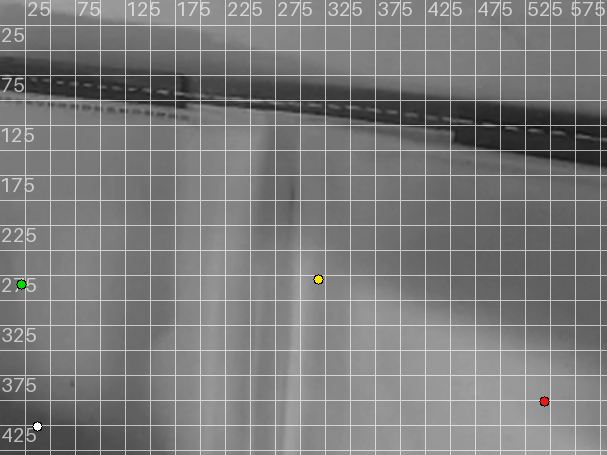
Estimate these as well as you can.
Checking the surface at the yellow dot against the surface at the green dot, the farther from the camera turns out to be the surface at the green dot.
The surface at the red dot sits 0.12 meters from the camera.
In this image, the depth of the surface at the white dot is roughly 0.18 meters.
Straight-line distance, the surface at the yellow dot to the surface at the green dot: 0.07 meters.
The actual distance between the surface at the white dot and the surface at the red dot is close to 0.11 meters.
